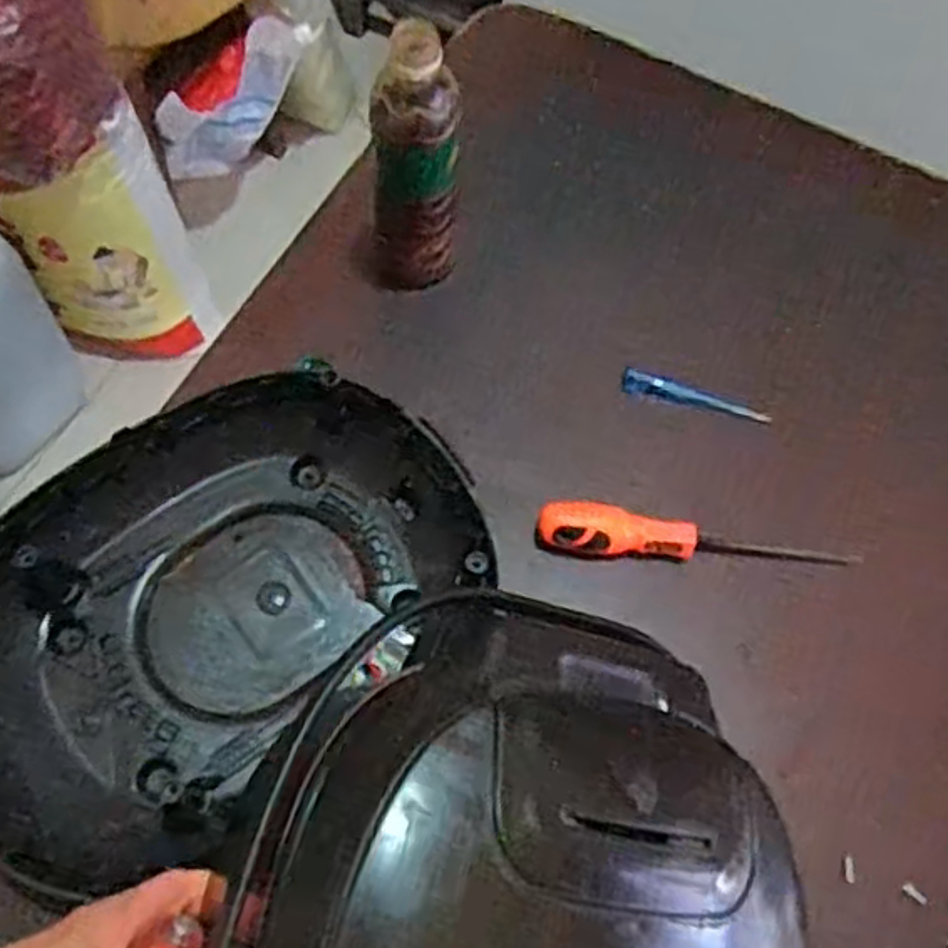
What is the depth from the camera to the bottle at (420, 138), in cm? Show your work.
Edges: (415, 17), (415, 290)
Actual size across the line of sight ≈ 18.7 cm
Size in pixels = 290 - 17 = 273 px
Focal length ≈ 980 px
Depth = focal length * actual size / size in pixels = 980 * 18.7 / 273 = 67.1 cm
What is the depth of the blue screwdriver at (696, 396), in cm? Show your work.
Edges: (620, 378), (771, 419)
Actual size across the line of sight ≈ 11.6 cm
Size in pixels = sqrt((771 - 620)^2 + (419 - 378)^2) = 156 px
Depth = focal length * actual size / size in pixels = 980 * 11.6 / 156 = 72.9 cm
